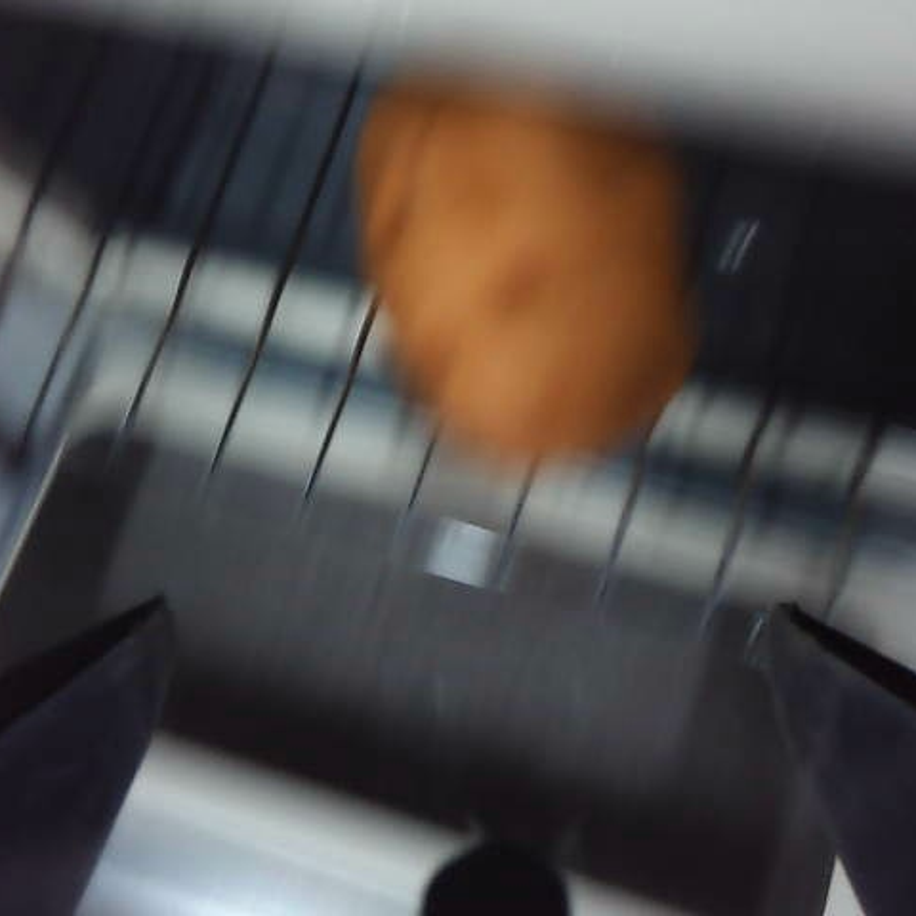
To grasp the potato, what opening width is needed? A rough figure will do. Best guess: 6cm.
Find the depth of the potato. A rough figure will do. About 15cm.
